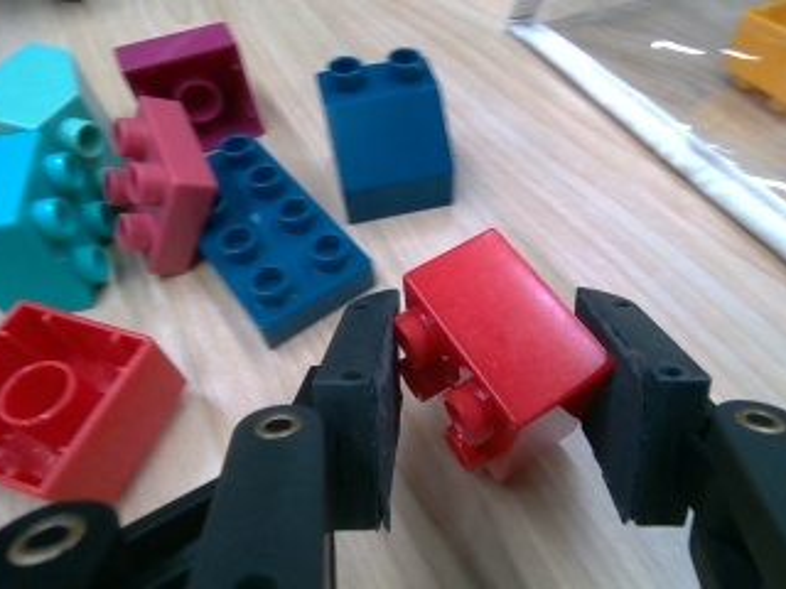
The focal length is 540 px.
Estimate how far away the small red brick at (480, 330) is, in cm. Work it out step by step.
Actual size ≈ 3.4 cm
Edge pixels: (432, 261), (557, 440)
Apparent size = √((557 − 432)² + (440 − 261)²) = 218 px
Distance = focal length × actual size / apparent size = 540 × 3.4 / 218 = 8.4 cm
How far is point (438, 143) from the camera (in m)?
0.145
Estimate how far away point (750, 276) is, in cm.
14.3
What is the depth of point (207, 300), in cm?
13.7
